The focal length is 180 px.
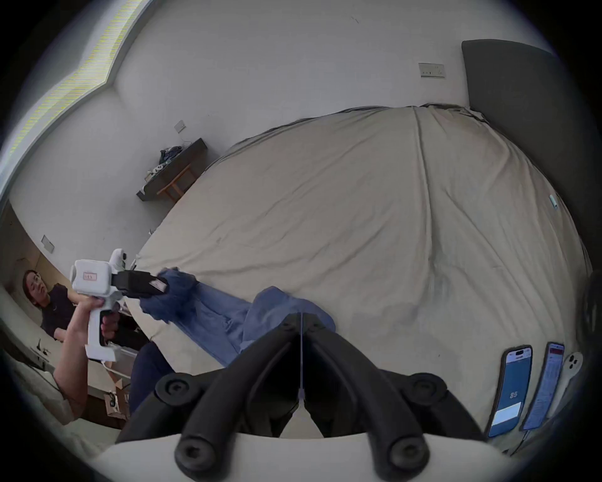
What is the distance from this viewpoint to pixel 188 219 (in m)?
0.745

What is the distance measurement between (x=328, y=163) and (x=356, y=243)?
36.3cm

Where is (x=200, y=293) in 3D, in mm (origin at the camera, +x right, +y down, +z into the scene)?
(-230, 120, 358)

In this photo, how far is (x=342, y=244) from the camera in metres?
0.345

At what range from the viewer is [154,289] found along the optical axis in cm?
25.8

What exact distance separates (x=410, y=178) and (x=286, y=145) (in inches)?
26.89

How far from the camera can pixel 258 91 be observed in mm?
988

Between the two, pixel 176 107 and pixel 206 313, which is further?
pixel 176 107

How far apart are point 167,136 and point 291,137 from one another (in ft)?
5.462

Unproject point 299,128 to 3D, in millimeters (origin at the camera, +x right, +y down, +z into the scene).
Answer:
(-7, -746, 1023)

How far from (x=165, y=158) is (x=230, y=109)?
0.916 metres

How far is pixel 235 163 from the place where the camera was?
3.264ft

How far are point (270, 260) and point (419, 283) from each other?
29.6cm

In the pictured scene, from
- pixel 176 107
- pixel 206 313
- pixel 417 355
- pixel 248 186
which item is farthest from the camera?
pixel 176 107

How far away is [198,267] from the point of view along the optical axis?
0.466m

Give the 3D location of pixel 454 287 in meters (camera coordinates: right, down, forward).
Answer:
(0.246, 0.073, 0.211)

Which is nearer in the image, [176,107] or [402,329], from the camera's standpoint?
[402,329]

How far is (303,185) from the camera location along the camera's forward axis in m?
0.534

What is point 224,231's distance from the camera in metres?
0.533

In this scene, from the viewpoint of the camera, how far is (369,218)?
0.361 metres

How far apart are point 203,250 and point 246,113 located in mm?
1257

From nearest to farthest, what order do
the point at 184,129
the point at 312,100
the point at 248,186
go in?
the point at 248,186 → the point at 312,100 → the point at 184,129

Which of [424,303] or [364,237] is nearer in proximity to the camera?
[424,303]
